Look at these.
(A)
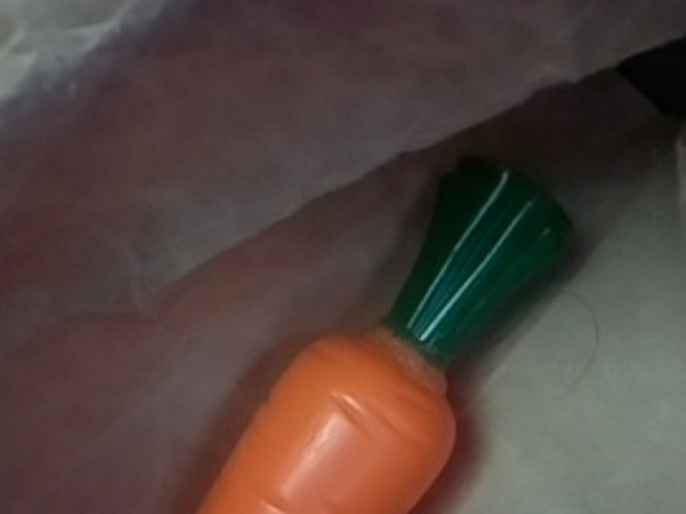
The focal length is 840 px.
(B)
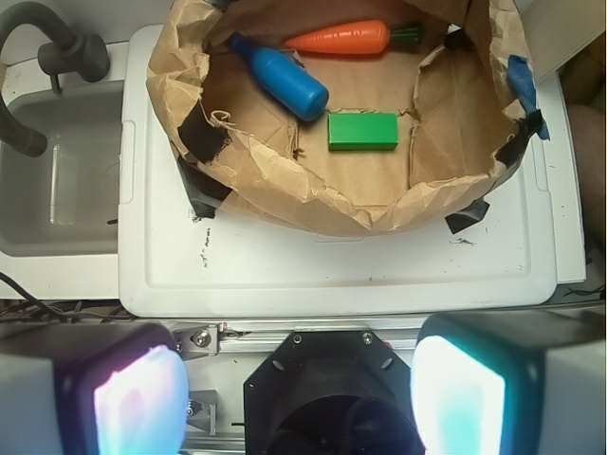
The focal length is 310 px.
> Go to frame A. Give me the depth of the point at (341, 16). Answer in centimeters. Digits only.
8.8
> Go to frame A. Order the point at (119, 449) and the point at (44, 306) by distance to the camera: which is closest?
point at (44, 306)
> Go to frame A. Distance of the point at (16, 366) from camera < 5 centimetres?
no
